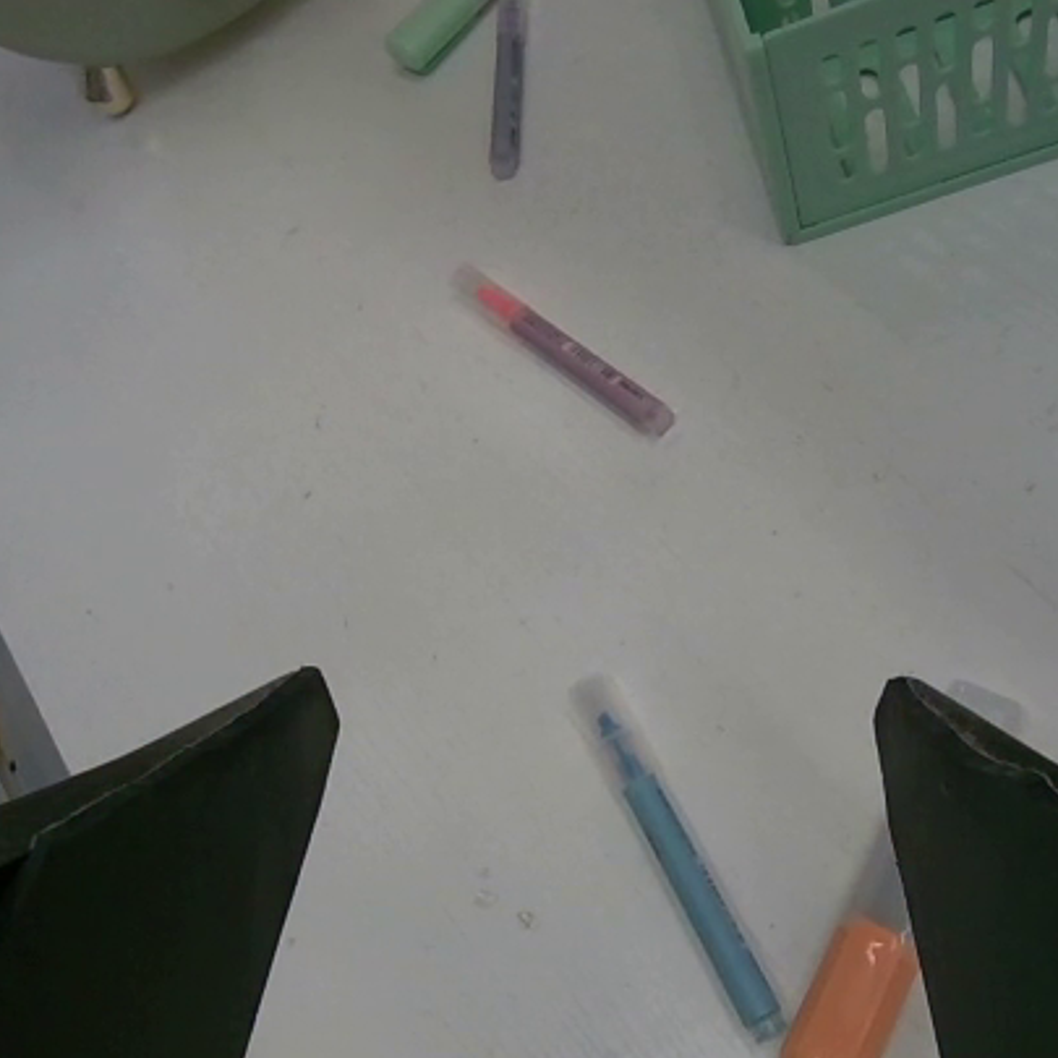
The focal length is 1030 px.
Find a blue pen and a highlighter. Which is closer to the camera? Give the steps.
Blue pen: pixel (706, 910), depth ~ 29.2 cm
Highlighter: pixel (421, 37), depth ~ 47.2 cm
Comparison: 29.2 < 47.2
Closer: blue pen
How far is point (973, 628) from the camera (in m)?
0.309
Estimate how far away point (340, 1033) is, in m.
0.313
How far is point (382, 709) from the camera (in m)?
0.354
